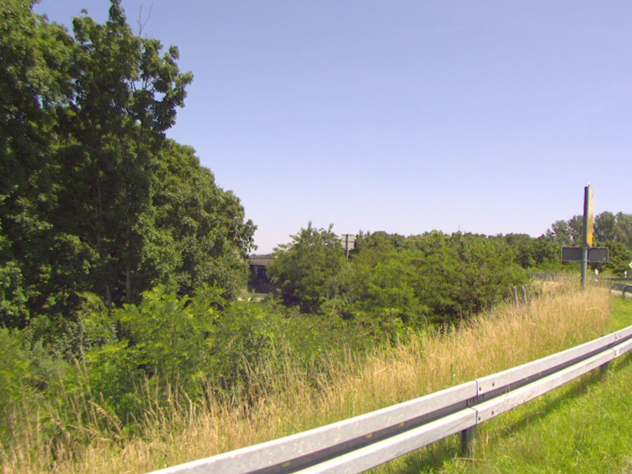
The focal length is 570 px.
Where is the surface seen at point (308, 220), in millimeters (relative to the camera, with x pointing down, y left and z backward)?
(-1730, 865, -64156)

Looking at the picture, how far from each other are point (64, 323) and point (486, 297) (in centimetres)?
2379

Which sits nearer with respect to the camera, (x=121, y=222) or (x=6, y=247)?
(x=6, y=247)

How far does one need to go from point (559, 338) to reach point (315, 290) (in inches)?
1877

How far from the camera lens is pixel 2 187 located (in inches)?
969

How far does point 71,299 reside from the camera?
30065 mm

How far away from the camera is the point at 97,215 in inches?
1119

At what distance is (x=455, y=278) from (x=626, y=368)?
1564cm

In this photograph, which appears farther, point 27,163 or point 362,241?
point 362,241

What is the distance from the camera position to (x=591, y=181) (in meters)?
20.2

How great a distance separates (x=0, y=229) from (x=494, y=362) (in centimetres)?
2391

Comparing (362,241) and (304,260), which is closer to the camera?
(362,241)

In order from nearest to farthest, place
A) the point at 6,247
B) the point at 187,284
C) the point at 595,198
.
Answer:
the point at 595,198
the point at 6,247
the point at 187,284

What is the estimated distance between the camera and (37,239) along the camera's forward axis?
28.0m

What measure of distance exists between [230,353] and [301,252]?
54471 millimetres

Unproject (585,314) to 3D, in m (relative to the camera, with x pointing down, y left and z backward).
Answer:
(1.94, -6.88, -15.10)

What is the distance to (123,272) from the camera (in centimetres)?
2768

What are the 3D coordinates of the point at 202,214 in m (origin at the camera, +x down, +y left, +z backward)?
(-1.20, 6.33, -31.45)

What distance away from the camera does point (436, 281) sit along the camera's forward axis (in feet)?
82.9

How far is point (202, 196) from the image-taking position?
1248 inches

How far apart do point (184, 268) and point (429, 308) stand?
44.8 feet

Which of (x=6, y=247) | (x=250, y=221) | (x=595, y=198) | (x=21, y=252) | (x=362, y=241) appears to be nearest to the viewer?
(x=595, y=198)

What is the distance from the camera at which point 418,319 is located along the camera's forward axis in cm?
2402
